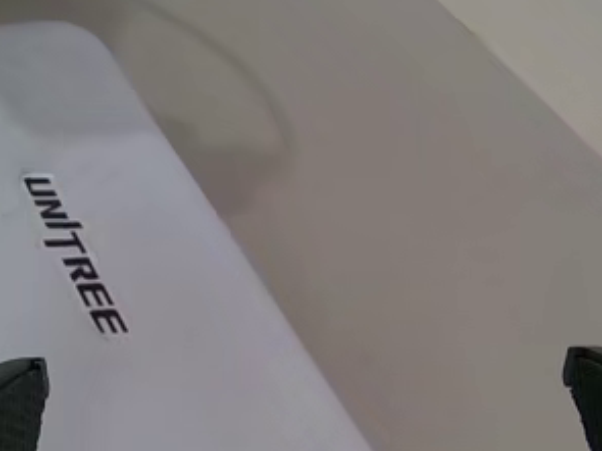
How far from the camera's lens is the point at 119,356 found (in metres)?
0.179

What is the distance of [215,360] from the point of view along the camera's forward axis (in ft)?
0.607

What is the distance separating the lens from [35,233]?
0.647 ft

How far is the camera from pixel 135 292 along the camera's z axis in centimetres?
19.2

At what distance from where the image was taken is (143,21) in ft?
1.018

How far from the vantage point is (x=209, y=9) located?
33.0 centimetres

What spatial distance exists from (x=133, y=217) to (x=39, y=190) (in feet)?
0.083

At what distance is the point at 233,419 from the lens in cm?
17.6

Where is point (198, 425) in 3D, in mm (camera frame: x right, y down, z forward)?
(-22, 44, 172)

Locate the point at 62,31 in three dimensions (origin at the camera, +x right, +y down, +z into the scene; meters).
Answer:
(-0.076, -0.061, 0.258)

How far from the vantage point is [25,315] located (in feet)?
0.592

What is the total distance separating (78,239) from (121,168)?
30 mm

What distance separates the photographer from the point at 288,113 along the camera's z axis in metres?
0.297

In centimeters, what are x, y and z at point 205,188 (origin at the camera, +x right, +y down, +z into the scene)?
(-3.1, -1.1, 25.8)
